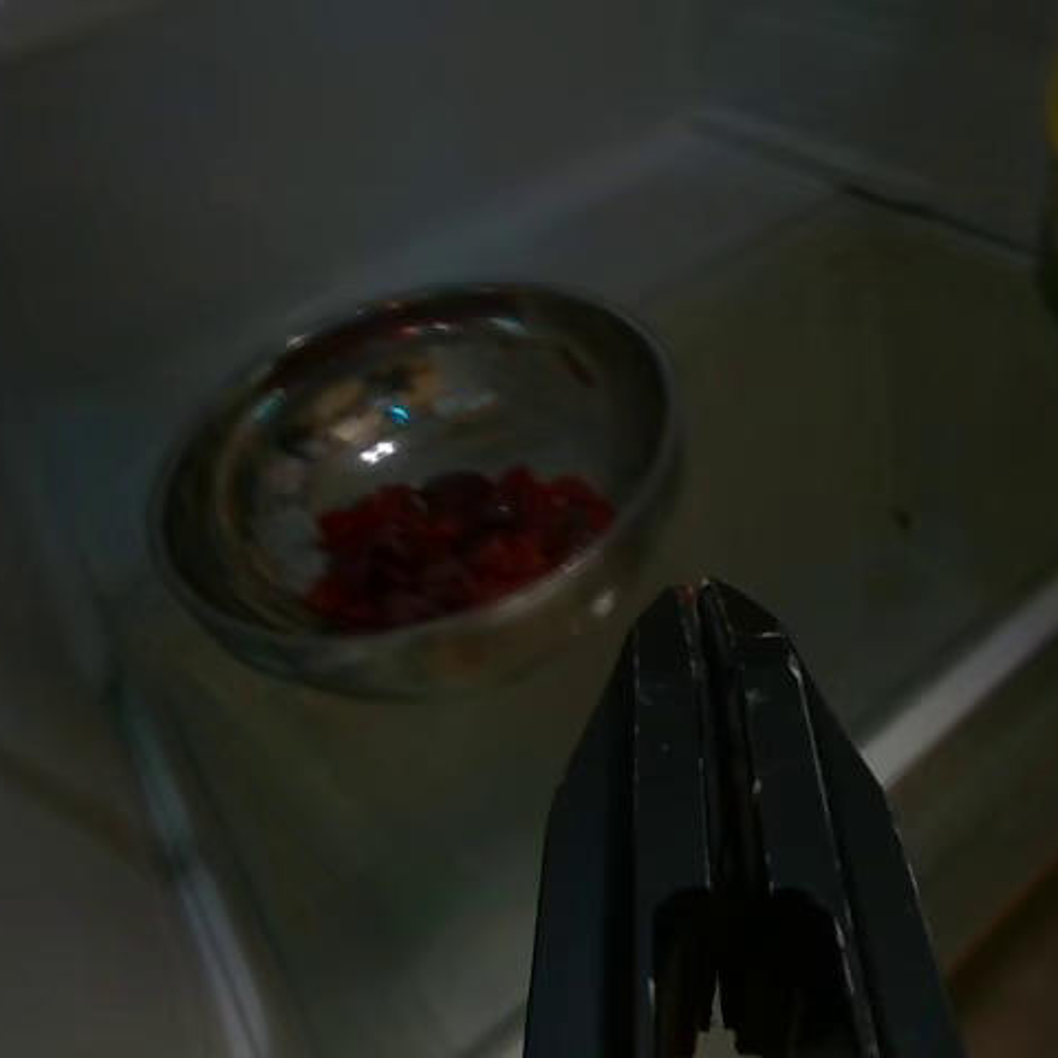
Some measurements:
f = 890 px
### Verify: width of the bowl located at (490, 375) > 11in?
no

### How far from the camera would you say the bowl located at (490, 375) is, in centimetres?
approximately 33.4cm

